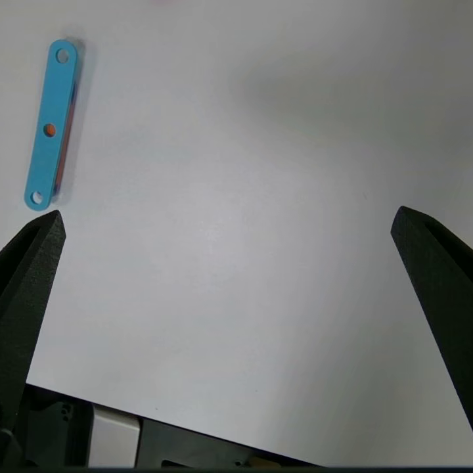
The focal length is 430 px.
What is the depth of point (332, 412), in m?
0.33
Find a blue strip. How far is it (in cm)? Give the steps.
Pixel: (59, 79)
Edges: (38, 209), (66, 41)
Size in pixels = √((66 - 38)² + (209 - 41)²) = 170 px
Physical size ≈ 11.8 cm
Depth = focal length × physical size / size in pixels = 430 × 11.8 / 170 = 29.8 cm
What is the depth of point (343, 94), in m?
0.27
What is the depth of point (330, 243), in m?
0.29
